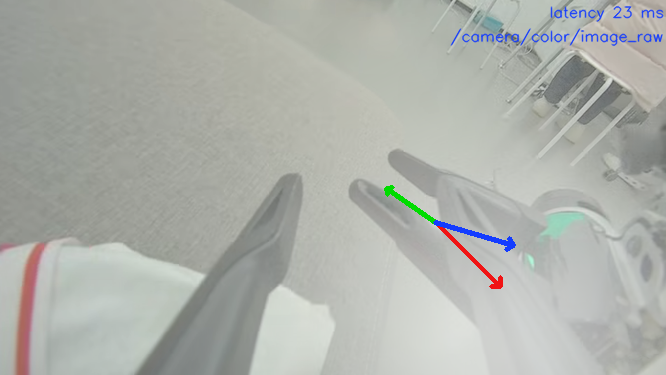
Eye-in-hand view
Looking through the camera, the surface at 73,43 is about 24.6 cm away.
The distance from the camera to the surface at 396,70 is 162.9 cm.
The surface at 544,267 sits 14.1 cm from the camera.
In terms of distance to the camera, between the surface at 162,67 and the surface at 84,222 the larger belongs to the surface at 162,67.
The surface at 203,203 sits 21.1 cm from the camera.
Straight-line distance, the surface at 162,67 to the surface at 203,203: 13.4 cm.
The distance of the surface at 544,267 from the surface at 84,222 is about 21.2 cm.
